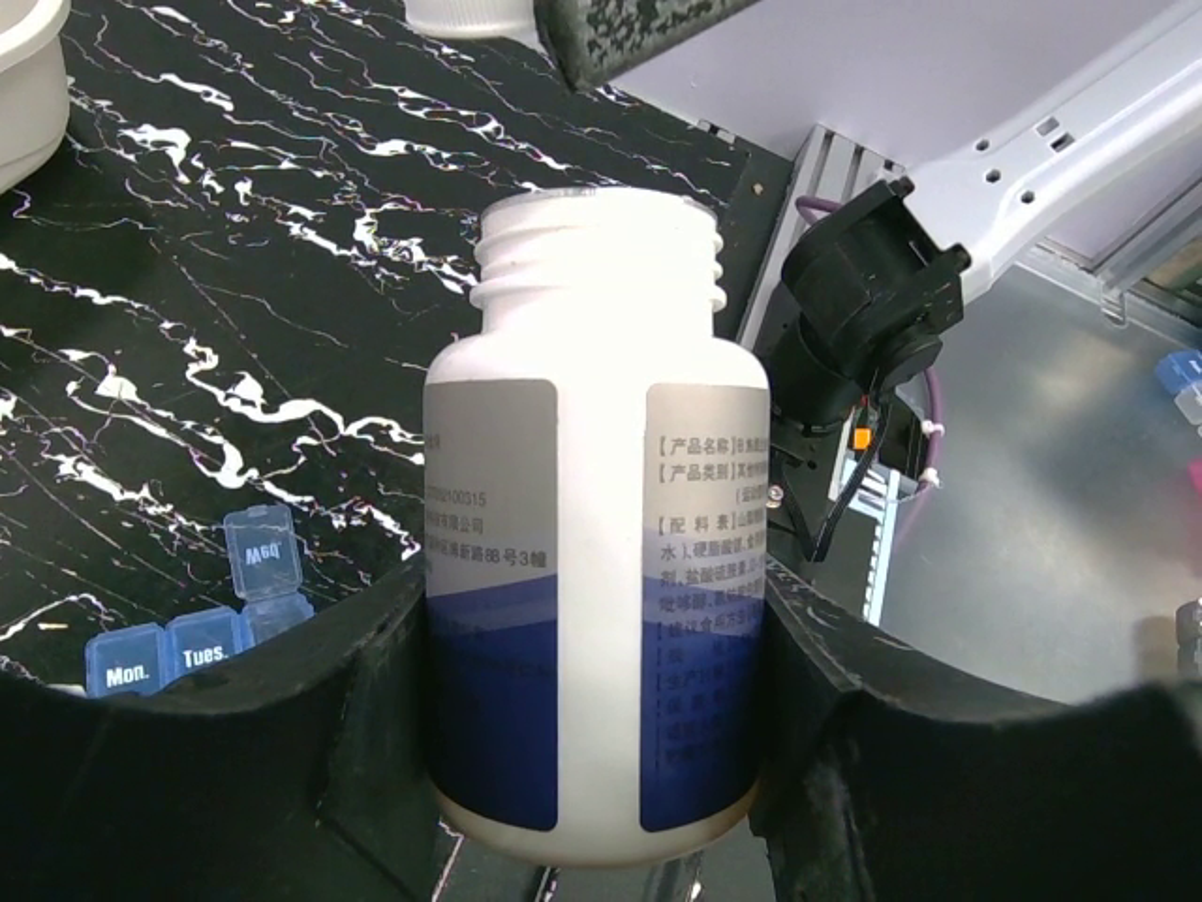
the white bottle at <592, 564> range from camera (cm)	9.1
estimated width of the white bottle at <592, 564> (cm)	4.9
